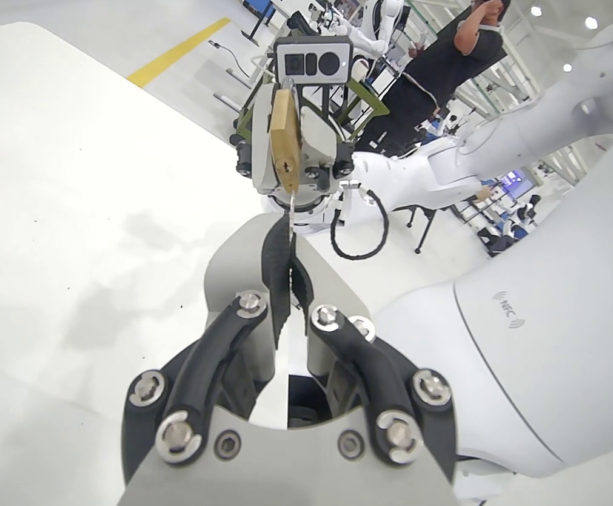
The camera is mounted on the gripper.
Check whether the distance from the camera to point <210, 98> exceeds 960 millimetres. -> Yes.
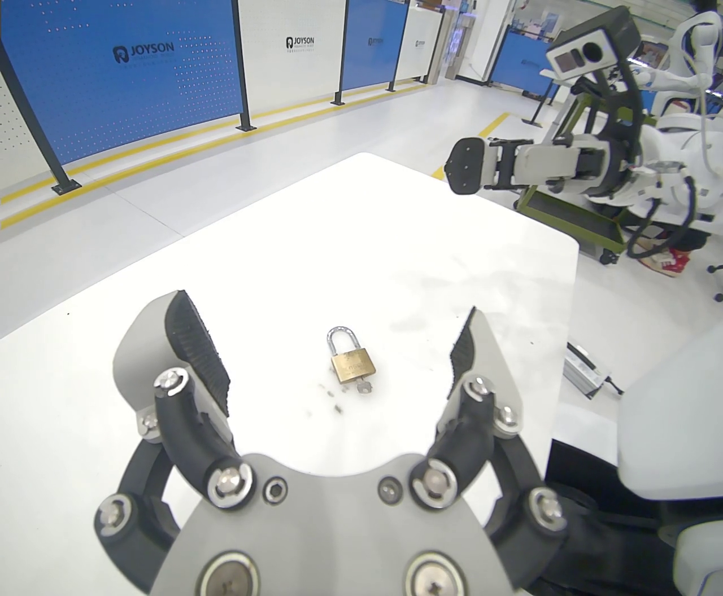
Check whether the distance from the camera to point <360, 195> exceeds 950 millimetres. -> No.
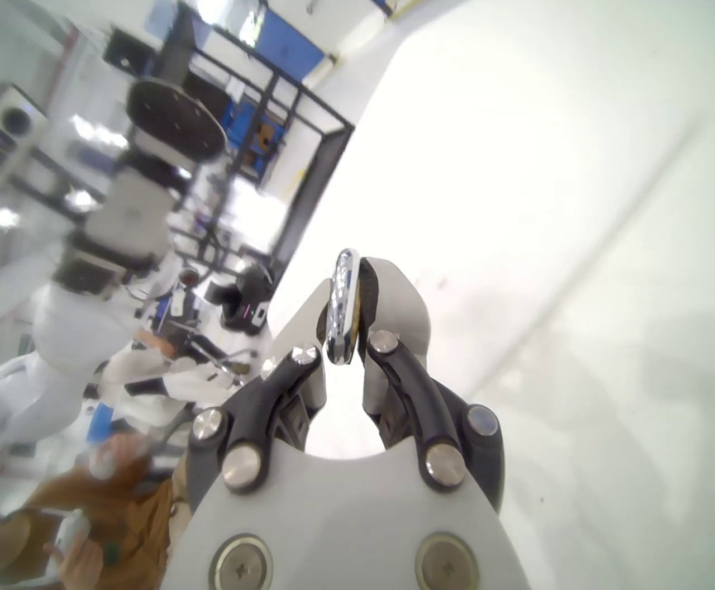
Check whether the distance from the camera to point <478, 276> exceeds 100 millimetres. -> Yes.
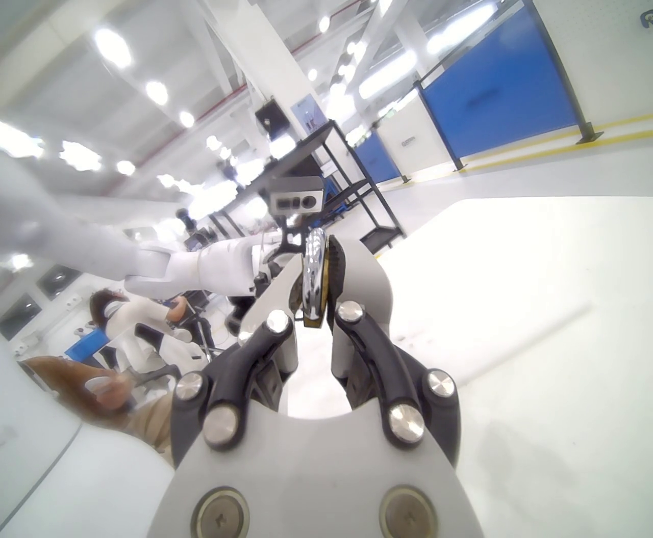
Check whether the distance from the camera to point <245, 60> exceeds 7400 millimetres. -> No.
